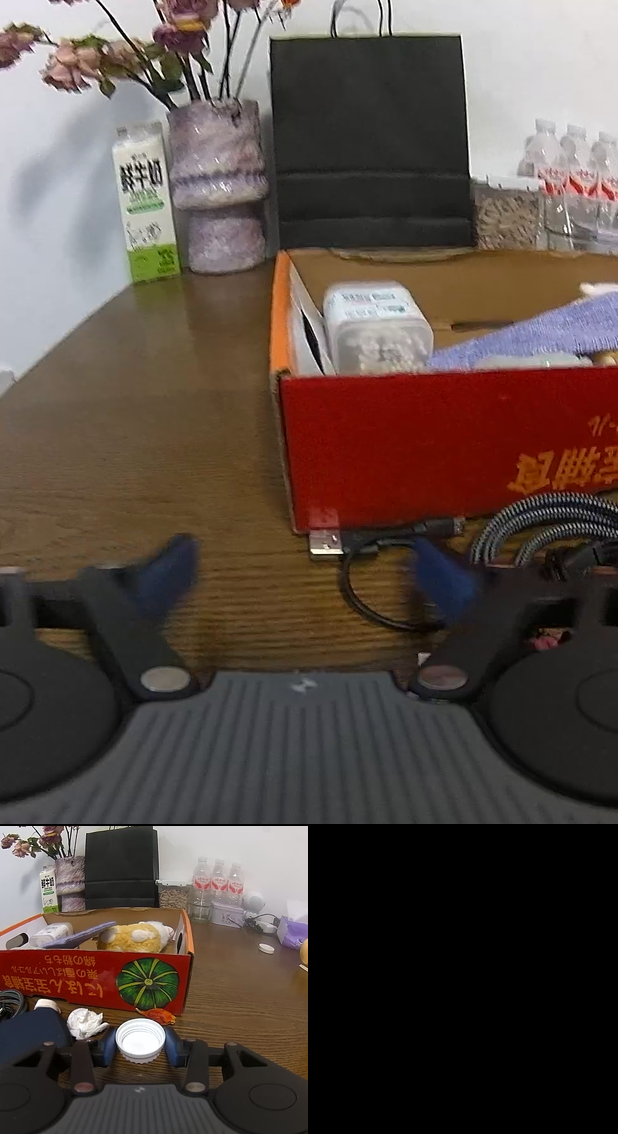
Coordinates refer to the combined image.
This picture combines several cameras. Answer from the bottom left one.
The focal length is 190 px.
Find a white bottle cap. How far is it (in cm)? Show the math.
Position in the image: (140, 1040)
Opposite edges: (119, 1049), (163, 1029)
Size in pixels = √((163 − 119)² + (1049 − 1029)²) = 48 px
Real size ≈ 3.4 cm
Depth = focal length × real size ÷ size in pixels = 190 × 3.4 ÷ 48 = 13.5 cm
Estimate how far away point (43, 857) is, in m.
0.648
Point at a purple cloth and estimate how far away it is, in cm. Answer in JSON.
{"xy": [81, 935], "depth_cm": 22.5}
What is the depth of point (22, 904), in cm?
80.2
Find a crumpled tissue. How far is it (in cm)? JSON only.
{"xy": [86, 1023], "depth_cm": 16.7}
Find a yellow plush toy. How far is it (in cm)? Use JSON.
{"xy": [132, 940], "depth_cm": 26.8}
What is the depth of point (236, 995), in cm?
22.8
